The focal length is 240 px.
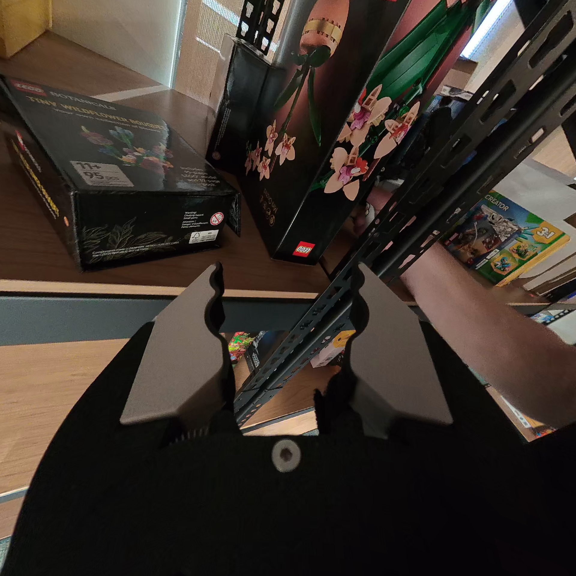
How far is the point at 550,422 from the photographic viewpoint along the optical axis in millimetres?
310

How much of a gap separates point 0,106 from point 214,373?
0.792ft

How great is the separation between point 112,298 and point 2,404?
0.554 m

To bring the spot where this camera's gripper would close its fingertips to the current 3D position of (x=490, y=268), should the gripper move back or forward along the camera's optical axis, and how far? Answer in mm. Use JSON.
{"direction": "forward", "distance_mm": 566}

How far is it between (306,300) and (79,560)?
0.231m

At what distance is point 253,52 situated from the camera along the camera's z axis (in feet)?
0.918

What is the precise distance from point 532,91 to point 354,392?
23.7 centimetres

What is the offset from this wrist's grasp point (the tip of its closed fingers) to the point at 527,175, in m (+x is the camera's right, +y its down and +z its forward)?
(0.866, -0.392, 0.723)

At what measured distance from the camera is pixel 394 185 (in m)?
0.381

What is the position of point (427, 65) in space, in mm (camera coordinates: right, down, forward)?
(97, -155, 169)

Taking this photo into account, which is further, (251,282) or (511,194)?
(511,194)

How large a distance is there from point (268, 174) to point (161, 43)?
0.504 metres

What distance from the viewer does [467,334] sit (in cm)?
34.6

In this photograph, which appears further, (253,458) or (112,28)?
(112,28)

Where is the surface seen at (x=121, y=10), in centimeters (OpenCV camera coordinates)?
(-31.5, -52.5, 45.7)

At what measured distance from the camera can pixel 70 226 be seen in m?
0.137

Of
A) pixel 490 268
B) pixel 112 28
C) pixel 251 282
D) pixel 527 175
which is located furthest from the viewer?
pixel 527 175

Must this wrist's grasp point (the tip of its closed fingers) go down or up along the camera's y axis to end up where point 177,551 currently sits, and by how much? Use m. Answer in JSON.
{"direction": "down", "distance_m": 0.057}

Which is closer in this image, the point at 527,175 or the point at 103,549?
the point at 103,549

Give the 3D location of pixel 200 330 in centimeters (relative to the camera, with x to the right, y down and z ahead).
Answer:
(-3.1, 1.5, 8.5)

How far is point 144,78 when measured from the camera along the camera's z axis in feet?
1.664

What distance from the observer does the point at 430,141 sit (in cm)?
32.8

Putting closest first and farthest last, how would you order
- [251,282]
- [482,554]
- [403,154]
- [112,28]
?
1. [482,554]
2. [251,282]
3. [403,154]
4. [112,28]

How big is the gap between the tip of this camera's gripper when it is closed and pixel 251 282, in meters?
0.082

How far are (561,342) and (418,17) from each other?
405 millimetres

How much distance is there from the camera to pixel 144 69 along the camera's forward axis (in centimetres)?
51.6

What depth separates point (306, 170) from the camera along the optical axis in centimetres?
21.5
